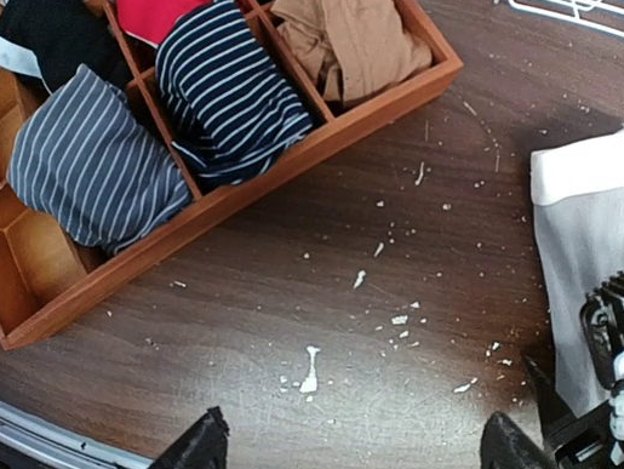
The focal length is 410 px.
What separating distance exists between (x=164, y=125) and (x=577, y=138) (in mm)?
292

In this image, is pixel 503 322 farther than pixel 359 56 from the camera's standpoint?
Yes

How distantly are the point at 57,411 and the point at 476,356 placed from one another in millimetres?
313

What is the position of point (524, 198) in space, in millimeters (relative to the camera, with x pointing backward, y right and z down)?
(-260, 149, -26)

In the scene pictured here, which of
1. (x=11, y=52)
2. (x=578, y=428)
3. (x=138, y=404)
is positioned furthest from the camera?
(x=138, y=404)

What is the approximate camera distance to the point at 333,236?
0.850 ft

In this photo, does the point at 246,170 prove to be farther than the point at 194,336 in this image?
No

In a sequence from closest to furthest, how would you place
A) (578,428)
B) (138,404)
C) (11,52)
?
(578,428) → (11,52) → (138,404)

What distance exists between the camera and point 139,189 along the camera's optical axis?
0.206m

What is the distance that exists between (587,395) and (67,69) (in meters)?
0.428

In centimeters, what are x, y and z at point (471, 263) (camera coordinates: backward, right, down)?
(-25.7, 10.7, 2.0)

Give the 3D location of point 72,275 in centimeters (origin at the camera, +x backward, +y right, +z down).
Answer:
(-25.5, -17.0, 2.9)

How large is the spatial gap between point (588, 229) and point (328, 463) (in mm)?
239

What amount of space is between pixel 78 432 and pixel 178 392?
98mm

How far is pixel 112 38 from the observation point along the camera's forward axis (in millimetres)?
218

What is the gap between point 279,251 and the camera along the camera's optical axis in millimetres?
259

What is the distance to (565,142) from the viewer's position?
0.859 feet

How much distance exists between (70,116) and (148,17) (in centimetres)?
7.6

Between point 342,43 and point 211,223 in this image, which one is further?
point 211,223

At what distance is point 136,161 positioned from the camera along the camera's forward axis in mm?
207

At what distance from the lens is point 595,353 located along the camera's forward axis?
14.5 cm

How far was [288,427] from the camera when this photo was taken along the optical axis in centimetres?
25.2

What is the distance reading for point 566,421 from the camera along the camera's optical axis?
174 mm
